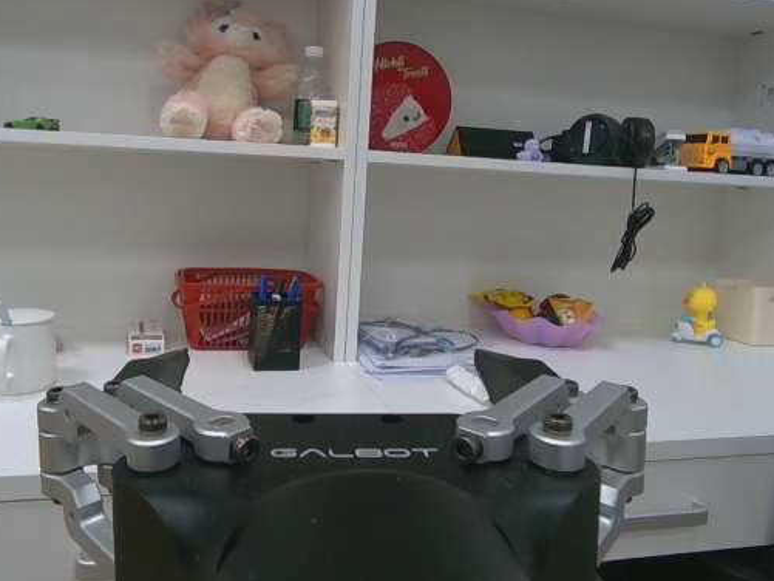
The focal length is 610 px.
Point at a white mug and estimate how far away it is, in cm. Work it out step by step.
Position in the image: (19, 351)
Edges: (16, 396), (23, 308)
Size in pixels = sqrt((23 - 16)^2 + (396 - 308)^2) = 88 px
Physical size ≈ 11.3 cm
Depth = focal length * physical size / size in pixels = 610 * 11.3 / 88 = 78.3 cm
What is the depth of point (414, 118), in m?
1.153
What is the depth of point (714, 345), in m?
1.205
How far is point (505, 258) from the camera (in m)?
1.303
